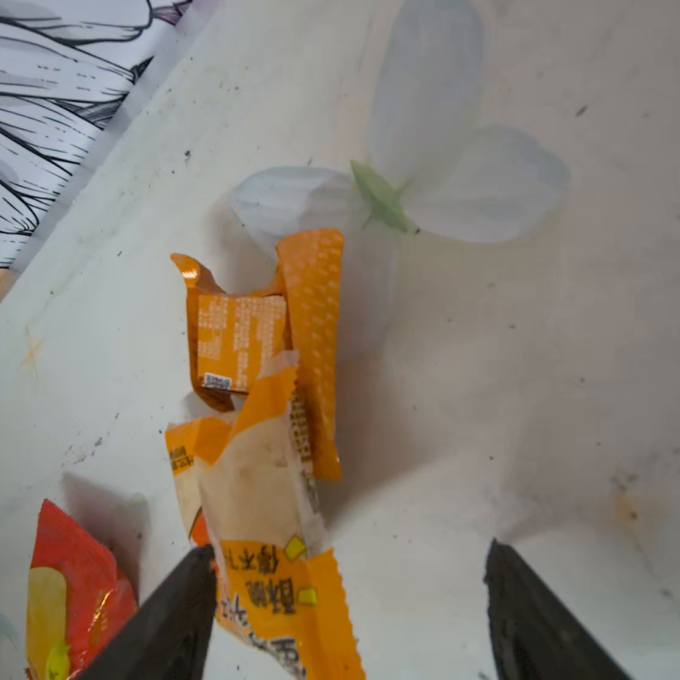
### To swap the places of the small red packet at column 68, row 587 and the orange-white packet at column 264, row 519, which way in the image must the orange-white packet at column 264, row 519 move, right or left?
left

### Approaching the small red packet at column 68, row 587 to sweep it apart from the orange-white packet at column 264, row 519: come at it from the left or right, in camera terms?
right

